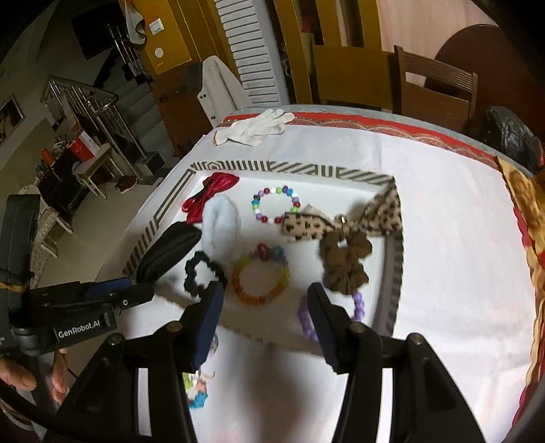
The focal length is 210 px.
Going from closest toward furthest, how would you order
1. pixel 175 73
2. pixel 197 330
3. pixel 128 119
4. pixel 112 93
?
pixel 197 330 → pixel 175 73 → pixel 112 93 → pixel 128 119

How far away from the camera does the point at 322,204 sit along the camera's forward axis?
0.894 feet

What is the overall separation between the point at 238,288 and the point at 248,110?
0.504m

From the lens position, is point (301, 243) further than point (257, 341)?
Yes

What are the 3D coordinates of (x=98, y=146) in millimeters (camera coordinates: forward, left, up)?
(1800, 2020, 1066)

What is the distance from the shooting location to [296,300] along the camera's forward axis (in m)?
0.211

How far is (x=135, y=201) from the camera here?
1763mm

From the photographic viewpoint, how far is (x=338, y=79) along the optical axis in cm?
66.5

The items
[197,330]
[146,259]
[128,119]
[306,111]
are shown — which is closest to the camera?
[197,330]

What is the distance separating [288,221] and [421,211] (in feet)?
0.650

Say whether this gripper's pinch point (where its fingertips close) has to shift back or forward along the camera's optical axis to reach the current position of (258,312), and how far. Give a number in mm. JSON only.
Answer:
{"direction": "forward", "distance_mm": 83}

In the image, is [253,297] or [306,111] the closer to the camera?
[253,297]

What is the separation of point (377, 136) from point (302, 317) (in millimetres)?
369

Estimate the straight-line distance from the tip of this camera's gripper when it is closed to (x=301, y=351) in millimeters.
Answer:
99

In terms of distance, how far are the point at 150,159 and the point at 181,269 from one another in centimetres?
209.1

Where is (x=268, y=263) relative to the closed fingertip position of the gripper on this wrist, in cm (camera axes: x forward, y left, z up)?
(11.3, -0.5, 0.1)

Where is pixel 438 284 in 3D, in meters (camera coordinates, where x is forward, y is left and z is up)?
(0.175, -0.206, -0.060)

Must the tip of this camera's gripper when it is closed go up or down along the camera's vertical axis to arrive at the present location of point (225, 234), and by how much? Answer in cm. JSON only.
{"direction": "up", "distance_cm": 3.5}

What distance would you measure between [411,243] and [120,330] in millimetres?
420

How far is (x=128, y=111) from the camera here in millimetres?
1910

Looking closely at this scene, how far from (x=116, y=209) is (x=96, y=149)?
0.882 metres

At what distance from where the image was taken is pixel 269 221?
272 millimetres

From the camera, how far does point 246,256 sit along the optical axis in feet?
0.833

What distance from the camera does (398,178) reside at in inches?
10.75

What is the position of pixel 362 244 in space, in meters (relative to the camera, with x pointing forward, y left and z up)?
(0.209, -0.108, -0.012)

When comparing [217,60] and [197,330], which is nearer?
[197,330]

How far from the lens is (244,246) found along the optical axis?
265 mm
